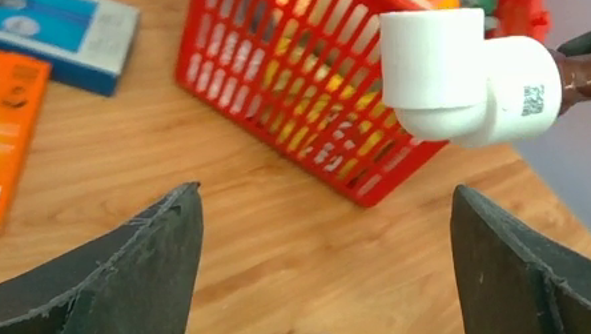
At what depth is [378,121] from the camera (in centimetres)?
52.5

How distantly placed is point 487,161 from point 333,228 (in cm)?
31.1

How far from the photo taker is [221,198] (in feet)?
1.797

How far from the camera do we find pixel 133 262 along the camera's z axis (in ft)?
0.324

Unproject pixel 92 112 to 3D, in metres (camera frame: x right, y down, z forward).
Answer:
(-0.189, -0.052, 0.548)

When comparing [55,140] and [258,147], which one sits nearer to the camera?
[55,140]

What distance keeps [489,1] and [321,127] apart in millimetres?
301

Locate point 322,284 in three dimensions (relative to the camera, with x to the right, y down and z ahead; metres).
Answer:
(0.026, 0.106, 0.533)

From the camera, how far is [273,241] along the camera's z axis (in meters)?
0.542

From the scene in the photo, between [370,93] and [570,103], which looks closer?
[570,103]

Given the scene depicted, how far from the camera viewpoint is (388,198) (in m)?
0.646

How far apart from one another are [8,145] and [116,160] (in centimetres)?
9.1

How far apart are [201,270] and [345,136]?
0.597 ft

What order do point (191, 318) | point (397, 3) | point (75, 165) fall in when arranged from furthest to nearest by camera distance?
point (75, 165) > point (191, 318) > point (397, 3)

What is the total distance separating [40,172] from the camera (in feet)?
1.596

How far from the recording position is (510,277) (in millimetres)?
102

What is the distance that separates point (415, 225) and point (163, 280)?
0.546 metres

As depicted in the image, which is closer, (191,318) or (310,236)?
(191,318)

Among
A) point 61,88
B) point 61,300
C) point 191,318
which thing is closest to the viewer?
point 61,300

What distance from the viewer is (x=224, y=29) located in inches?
21.11

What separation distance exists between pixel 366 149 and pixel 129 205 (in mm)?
223

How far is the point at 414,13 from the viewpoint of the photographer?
0.563 ft

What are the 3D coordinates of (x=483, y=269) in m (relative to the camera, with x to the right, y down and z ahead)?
(0.039, 0.021, 0.118)
